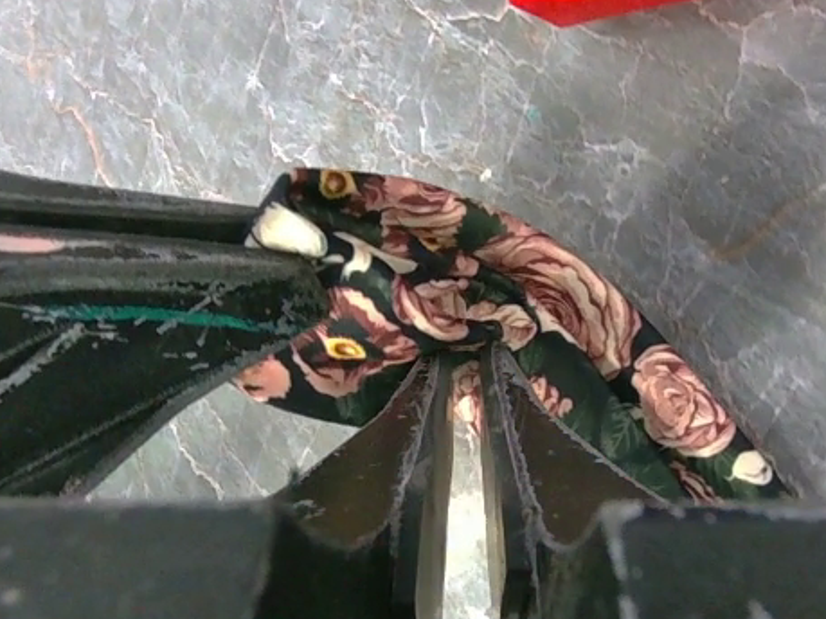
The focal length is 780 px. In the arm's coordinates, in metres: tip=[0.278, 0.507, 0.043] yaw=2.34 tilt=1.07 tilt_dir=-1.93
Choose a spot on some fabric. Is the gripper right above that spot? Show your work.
Fabric: at (447, 279)
Where the gripper would land: (464, 365)
Gap right in the picture: about 0.006 m, after correcting for the viewing angle (in raw pixels, the point is left of the landing spot)
Gap up in the picture: about 0.016 m
Picture right, in the arm's axes = (cos(yaw), sin(yaw)) = (cos(2.34), sin(2.34)) = (-0.696, 0.718)
Picture up, in the arm's axes = (-sin(yaw), cos(yaw)) = (-0.718, -0.696)
Move = gap right * picture right + gap up * picture up = 0.006 * (-0.696, 0.718) + 0.016 * (-0.718, -0.696) = (-0.016, -0.007) m
Goal = tip + move = (0.278, 0.507) + (-0.016, -0.007) = (0.262, 0.500) m
Length of the move = sqrt((-0.016)^2 + (-0.007)^2) = 0.017 m
Lined up (within 0.02 m)? 0.017 < 0.02, so yes
